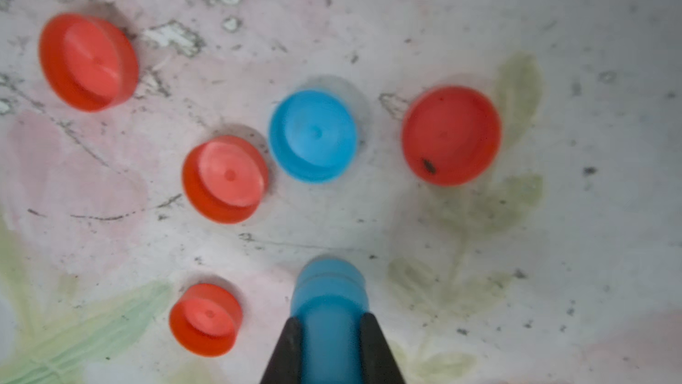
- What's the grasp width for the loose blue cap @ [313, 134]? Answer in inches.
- That'd be about 1.0 in.
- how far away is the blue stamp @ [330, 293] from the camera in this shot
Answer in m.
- The blue stamp @ [330, 293] sits about 0.093 m away.
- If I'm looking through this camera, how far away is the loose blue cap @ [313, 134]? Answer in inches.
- I'd estimate 3.7 in.
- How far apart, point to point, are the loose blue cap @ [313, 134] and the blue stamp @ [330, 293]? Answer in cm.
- The distance is about 4.5 cm.
